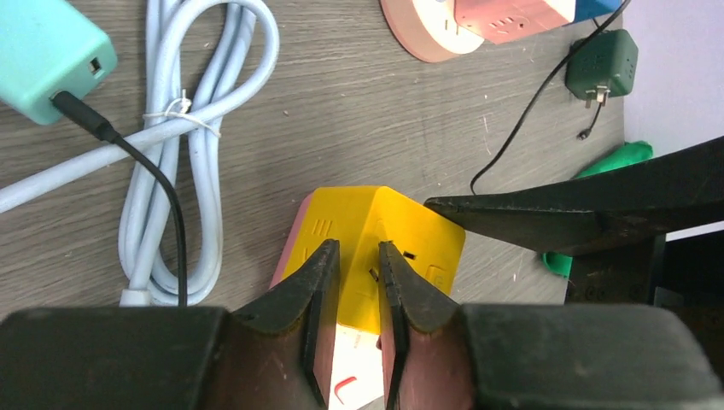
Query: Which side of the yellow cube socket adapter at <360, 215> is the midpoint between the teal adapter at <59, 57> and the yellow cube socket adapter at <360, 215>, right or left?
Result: left
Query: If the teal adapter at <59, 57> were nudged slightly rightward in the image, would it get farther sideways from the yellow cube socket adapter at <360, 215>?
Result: no
